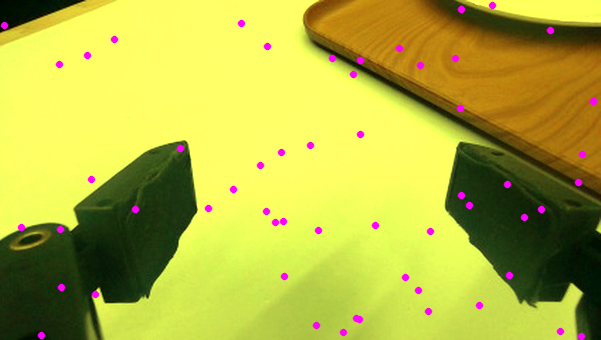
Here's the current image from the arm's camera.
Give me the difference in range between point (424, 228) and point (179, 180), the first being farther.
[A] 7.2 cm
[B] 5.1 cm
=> B
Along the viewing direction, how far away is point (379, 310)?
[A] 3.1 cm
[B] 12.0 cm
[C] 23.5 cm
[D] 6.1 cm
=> B
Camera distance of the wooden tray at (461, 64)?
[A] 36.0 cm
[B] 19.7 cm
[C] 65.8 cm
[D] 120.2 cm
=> B
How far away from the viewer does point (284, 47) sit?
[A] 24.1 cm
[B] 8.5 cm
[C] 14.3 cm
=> A
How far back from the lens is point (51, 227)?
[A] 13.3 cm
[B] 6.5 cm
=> B
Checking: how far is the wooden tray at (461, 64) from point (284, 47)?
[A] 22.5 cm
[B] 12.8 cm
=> B
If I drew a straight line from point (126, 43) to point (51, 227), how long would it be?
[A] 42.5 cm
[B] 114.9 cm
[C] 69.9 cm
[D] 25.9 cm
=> D
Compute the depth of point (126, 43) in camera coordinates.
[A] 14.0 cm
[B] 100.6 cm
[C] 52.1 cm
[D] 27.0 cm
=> D
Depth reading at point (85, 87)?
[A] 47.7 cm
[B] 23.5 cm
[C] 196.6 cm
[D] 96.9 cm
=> B
